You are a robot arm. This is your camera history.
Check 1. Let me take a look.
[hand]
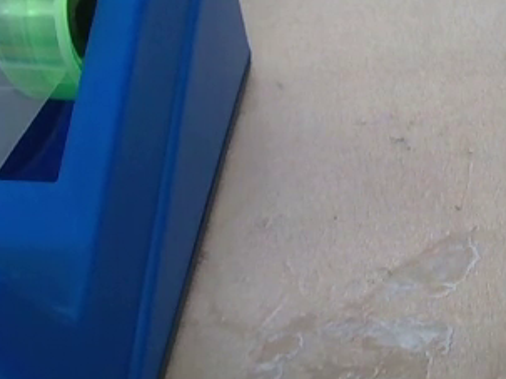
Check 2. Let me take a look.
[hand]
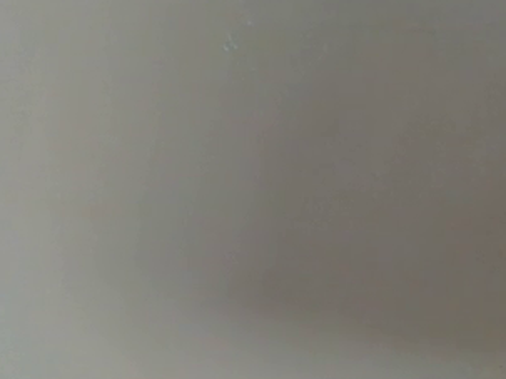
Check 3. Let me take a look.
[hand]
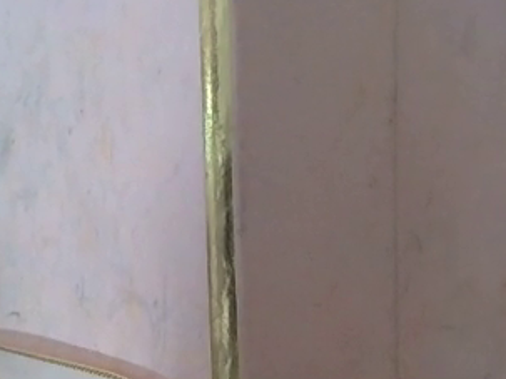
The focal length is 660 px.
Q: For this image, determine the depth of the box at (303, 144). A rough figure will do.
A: 8 centimeters
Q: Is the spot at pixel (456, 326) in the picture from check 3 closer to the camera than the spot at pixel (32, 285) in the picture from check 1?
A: Yes
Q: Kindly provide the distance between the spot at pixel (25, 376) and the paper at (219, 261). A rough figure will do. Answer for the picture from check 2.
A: 7 centimeters
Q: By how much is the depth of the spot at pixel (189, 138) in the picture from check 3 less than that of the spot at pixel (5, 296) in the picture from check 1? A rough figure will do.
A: 3 centimeters
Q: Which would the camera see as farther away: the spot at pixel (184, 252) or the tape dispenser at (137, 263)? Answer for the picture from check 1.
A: The spot at pixel (184, 252)
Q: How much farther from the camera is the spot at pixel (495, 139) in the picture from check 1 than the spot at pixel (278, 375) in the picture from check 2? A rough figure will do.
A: 9 centimeters
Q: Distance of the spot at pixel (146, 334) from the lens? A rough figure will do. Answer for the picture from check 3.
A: 9 centimeters
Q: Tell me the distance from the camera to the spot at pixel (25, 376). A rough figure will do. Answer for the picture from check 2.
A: 15 centimeters
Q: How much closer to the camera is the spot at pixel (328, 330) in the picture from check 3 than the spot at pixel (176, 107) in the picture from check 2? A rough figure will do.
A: 4 centimeters
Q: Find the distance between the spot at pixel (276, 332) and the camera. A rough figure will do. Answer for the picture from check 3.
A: 8 centimeters
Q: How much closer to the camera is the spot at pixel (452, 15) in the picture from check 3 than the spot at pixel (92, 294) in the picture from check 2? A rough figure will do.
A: 4 centimeters
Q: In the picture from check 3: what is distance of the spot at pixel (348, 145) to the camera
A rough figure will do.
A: 9 centimeters
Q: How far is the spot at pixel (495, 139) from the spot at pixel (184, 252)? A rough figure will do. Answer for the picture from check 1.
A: 10 centimeters
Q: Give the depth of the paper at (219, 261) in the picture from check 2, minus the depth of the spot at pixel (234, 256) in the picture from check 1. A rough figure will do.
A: -7 centimeters
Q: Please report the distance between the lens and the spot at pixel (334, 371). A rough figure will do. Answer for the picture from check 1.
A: 16 centimeters
